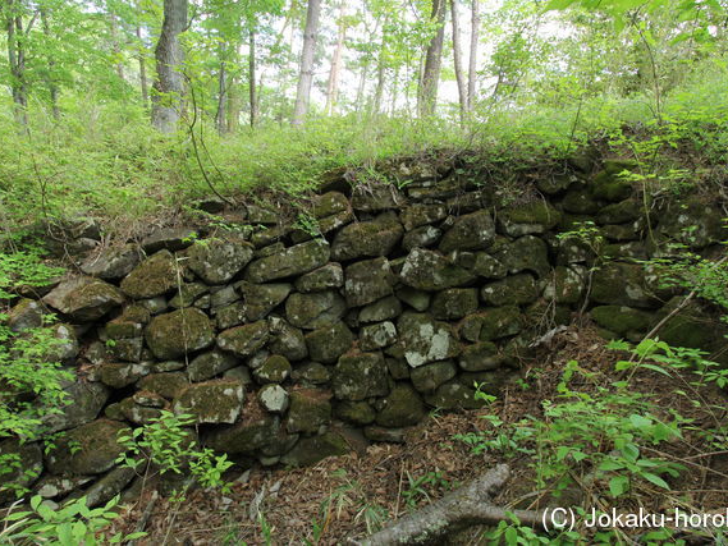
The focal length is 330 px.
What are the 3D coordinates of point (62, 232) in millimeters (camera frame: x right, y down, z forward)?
(-3102, -423, 3497)

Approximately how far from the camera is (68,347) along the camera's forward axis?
117 inches

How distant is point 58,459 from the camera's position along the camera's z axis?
2.73 meters

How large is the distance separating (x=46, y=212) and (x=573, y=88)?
547cm

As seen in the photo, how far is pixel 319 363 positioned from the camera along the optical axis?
3.35m

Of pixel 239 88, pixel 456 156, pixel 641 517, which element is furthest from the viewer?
pixel 239 88

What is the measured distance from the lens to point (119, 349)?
3.10 meters

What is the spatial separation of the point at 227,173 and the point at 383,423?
3113 mm

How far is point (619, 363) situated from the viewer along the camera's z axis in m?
1.46

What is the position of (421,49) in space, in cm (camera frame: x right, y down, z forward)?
(86, -332, 488)

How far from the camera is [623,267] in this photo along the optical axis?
302cm

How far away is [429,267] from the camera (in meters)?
3.34

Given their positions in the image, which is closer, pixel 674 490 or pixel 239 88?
pixel 674 490

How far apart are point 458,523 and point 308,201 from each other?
302 centimetres

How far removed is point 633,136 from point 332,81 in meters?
11.6

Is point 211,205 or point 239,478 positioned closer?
point 239,478

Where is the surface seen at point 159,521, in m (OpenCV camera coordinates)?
(-1.66, 2.02, 2.74)

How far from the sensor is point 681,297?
258cm

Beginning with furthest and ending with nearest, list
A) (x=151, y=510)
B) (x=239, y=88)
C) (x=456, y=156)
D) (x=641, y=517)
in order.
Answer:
(x=239, y=88) > (x=456, y=156) > (x=151, y=510) > (x=641, y=517)

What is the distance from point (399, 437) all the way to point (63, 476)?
280cm

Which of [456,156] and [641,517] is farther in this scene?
[456,156]

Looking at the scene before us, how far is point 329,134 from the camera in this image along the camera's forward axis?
392 centimetres

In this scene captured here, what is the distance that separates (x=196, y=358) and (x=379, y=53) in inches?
206
